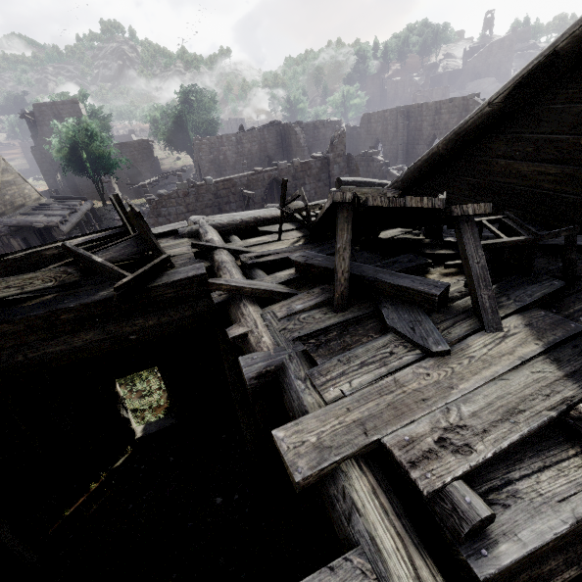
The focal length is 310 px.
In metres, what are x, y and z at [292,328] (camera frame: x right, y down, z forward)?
(0.02, 0.37, 3.05)

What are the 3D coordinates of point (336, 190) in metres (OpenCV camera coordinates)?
(1.42, -3.11, 9.73)

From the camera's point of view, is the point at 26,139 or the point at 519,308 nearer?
the point at 519,308

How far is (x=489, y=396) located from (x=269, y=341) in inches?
69.5

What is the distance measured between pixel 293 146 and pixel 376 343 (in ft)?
123

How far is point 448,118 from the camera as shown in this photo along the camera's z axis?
92.7 feet

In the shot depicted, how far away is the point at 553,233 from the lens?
2926 mm

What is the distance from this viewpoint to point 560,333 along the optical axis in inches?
96.3

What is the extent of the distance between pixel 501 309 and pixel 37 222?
20.8 meters

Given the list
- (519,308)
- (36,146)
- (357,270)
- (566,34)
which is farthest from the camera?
(36,146)

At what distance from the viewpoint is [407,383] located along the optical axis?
2252 millimetres

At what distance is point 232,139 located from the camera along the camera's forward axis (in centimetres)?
3532

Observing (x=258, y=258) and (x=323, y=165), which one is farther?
(x=323, y=165)

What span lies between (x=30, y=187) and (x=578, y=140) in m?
27.8

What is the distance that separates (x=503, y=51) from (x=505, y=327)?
111458mm

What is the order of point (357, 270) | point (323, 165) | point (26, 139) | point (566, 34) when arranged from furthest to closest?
point (26, 139) → point (323, 165) → point (566, 34) → point (357, 270)

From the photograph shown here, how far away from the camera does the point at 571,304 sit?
282 cm

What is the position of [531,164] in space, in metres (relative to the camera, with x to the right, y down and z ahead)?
(3.52, -1.85, 4.58)

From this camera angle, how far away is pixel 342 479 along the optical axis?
1.81 m

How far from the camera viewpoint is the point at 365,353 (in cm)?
258

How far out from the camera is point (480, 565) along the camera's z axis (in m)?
1.44

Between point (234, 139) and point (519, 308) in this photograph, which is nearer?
point (519, 308)

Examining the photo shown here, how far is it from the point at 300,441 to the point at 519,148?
209 inches
